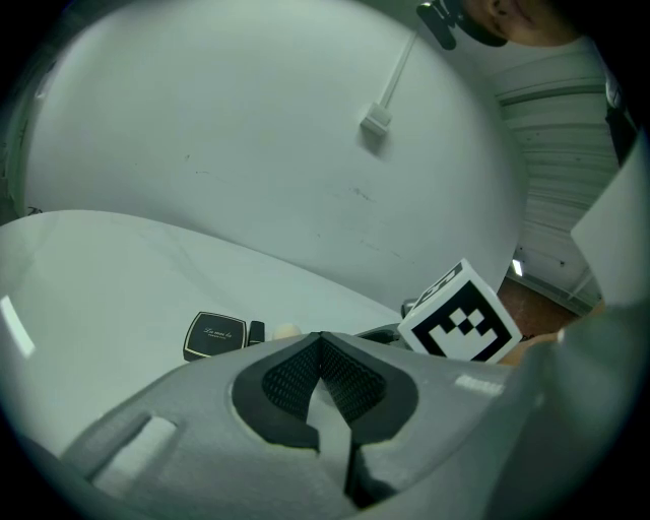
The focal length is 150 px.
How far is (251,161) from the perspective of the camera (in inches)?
16.06

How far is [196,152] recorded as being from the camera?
0.353m

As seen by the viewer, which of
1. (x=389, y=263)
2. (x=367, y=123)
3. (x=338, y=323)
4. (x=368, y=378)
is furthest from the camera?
(x=389, y=263)

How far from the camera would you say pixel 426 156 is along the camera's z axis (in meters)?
0.511

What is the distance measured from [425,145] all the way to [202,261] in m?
0.880

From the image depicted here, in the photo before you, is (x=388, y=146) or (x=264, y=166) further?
(x=388, y=146)

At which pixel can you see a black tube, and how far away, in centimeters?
[256,331], 17.9 centimeters

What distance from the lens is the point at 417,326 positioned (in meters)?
0.086

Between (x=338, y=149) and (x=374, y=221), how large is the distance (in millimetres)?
285

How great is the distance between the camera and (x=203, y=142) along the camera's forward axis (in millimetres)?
348

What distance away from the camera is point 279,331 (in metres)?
0.165

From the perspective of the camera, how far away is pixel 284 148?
0.416 metres

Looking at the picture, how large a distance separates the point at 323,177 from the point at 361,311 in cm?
43.4

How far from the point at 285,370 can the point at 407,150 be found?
733 mm

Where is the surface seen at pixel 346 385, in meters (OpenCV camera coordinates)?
(0.014, 0.074, 0.074)

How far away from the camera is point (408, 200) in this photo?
556mm

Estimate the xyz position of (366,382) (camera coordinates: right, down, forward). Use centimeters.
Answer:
(2.1, 6.1, 6.1)

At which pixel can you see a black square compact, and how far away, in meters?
(214, 335), 0.143 meters

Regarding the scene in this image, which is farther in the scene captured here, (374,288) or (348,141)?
(374,288)
